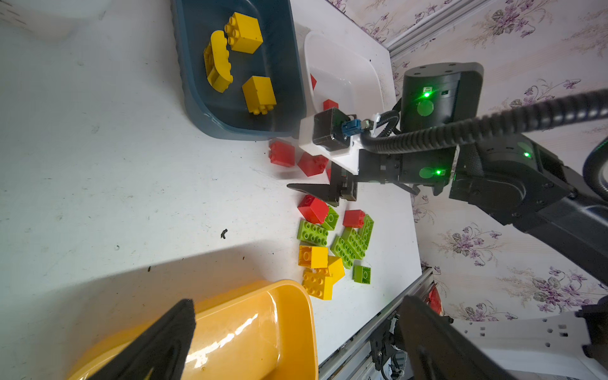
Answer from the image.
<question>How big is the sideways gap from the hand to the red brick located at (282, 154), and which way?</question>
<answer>Left 1.1 in</answer>
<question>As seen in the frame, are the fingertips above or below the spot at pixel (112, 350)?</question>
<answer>Above</answer>
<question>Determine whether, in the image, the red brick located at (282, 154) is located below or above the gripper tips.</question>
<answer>Above</answer>
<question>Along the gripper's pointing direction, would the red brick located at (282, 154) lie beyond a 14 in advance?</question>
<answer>No</answer>
